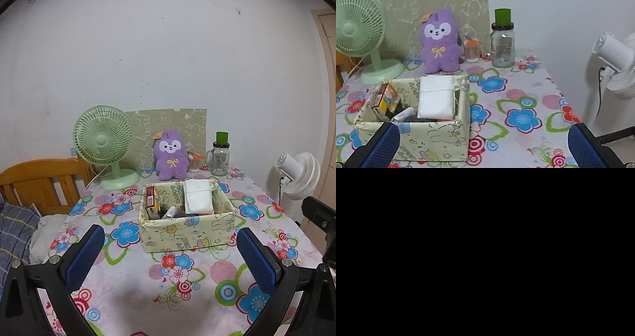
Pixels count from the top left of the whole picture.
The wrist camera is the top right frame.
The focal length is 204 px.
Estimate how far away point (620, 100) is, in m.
0.973
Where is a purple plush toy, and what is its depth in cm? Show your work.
Position in the image: (439, 42)
Edge pixels: (421, 42), (458, 41)
Span in the image = √((458 − 421)² + (42 − 41)²) = 37 px
Actual span ≈ 12.7 cm
Depth = focal length × actual span / span in the image = 204 × 12.7 / 37 = 70.0 cm
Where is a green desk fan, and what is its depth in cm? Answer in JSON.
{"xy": [359, 34], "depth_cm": 50.2}
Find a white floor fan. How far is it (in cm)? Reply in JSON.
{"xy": [628, 64], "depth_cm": 62.6}
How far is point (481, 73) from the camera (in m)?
0.637
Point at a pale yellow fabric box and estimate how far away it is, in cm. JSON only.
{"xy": [431, 141], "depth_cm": 30.3}
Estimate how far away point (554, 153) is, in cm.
33.5
